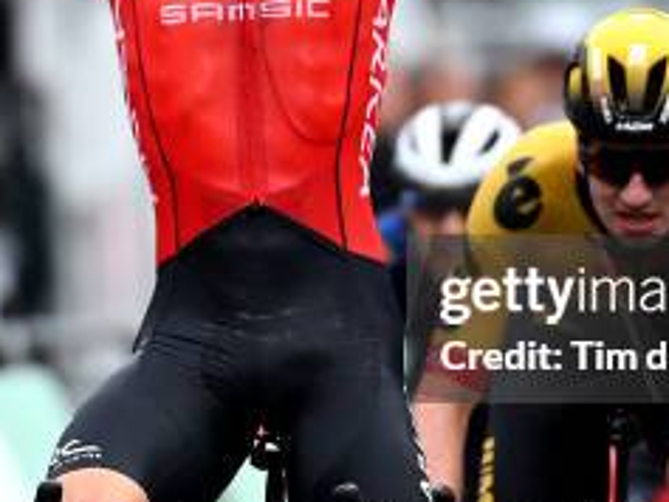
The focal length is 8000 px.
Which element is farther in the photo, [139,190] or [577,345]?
[139,190]

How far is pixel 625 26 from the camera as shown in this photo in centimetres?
1952

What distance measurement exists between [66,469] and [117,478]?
0.52ft

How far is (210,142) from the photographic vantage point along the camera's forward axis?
60.4ft

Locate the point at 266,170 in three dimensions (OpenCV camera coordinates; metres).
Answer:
(-0.16, -0.19, 18.40)

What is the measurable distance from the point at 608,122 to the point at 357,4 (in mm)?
804

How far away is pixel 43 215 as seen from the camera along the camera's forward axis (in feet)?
113

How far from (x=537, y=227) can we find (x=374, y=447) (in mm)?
1982

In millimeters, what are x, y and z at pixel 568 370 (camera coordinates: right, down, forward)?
(583, 298, 19920)

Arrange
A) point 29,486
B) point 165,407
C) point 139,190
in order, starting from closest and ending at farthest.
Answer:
point 165,407, point 29,486, point 139,190

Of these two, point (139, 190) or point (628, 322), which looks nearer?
point (628, 322)

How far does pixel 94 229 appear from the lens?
34.3m

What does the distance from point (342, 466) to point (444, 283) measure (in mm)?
2160

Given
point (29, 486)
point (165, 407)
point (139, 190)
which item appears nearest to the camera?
point (165, 407)

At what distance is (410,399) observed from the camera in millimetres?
20089

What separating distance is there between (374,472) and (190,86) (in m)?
1.09

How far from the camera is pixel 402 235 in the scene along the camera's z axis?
23.3 metres

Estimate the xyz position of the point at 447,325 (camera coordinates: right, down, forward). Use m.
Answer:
(0.28, 0.19, 20.02)

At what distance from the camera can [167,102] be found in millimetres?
18478

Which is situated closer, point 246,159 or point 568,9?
point 246,159

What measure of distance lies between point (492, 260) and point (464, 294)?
144 mm

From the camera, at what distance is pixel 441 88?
3359cm

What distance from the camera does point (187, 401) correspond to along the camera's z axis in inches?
714
